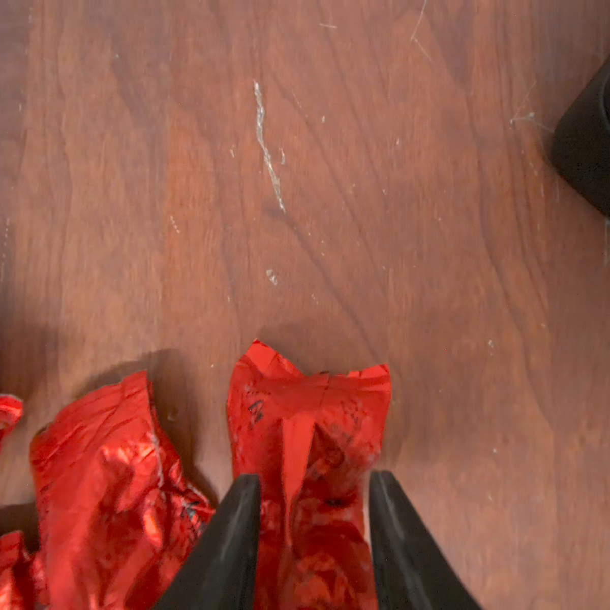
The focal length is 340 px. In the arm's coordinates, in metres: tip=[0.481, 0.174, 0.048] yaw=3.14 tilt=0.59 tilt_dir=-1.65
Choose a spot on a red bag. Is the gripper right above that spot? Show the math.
Red bag: at (304, 424)
Spot straight below the gripper: (321, 493)
Gap right in the image ≈ -0.005 m
Gap up in the image ≈ 0.019 m
Image right, in the arm's axes = (cos(yaw), sin(yaw)) = (cos(3.14), sin(3.14)) = (-1.000, 0.002)
Image up, in the arm's axes = (-sin(yaw), cos(yaw)) = (-0.002, -1.000)
Move = gap right * image right + gap up * image up = -0.005 * (-1.000, 0.002) + 0.019 * (-0.002, -1.000) = (0.005, -0.019) m
Target = tip + move = (0.481, 0.174) + (0.005, -0.019) = (0.486, 0.155) m
Distance to move = sqrt(0.005^2 + (-0.019)^2) = 0.01965 m
Lined up (within 0.02 m)? 0.01965 < 0.02, so yes
